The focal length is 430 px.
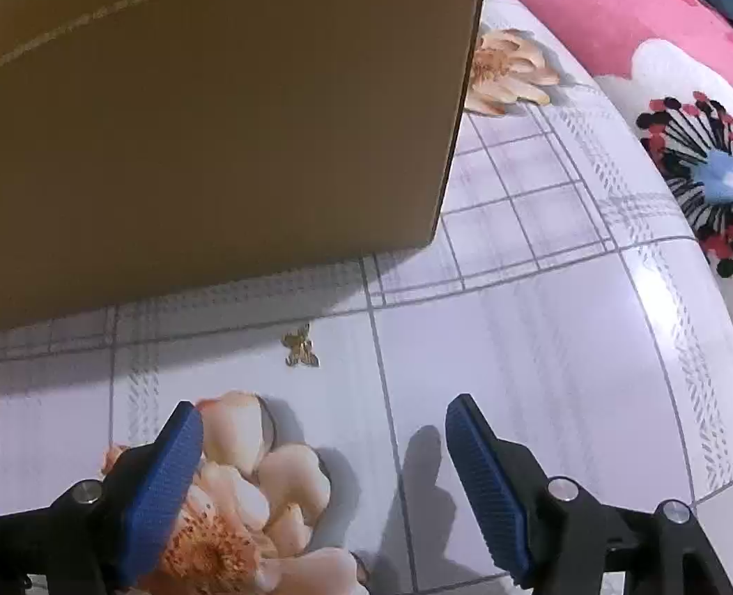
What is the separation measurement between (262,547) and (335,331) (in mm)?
77

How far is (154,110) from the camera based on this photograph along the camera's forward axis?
7.8cm

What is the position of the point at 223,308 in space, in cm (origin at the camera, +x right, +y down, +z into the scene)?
(-5.2, 0.4, 15.1)

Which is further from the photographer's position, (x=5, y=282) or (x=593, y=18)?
(x=593, y=18)

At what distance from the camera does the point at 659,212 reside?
0.153m

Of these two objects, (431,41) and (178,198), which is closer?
(431,41)

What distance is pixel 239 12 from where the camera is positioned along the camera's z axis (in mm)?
64

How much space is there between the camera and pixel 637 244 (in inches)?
5.77

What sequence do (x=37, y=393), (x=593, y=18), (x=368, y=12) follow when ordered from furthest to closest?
1. (x=593, y=18)
2. (x=37, y=393)
3. (x=368, y=12)

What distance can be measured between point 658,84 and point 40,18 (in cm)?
39.1

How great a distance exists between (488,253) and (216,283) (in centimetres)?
10.2

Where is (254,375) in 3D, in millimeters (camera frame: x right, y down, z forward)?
(-38, 27, 140)

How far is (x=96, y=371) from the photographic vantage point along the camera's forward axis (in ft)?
0.455

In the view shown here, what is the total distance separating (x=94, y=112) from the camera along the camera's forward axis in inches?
2.83

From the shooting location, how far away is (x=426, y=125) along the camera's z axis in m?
0.104

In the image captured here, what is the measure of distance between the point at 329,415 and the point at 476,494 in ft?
0.192

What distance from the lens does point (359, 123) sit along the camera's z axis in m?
0.099

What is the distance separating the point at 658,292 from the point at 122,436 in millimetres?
205

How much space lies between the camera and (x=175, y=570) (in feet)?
0.357

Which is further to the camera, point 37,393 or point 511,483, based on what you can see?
point 37,393

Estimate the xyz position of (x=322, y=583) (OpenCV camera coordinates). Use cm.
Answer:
(-1.1, 8.8, 11.0)

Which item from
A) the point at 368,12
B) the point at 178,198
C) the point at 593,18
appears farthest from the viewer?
the point at 593,18

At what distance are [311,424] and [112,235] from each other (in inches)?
3.39
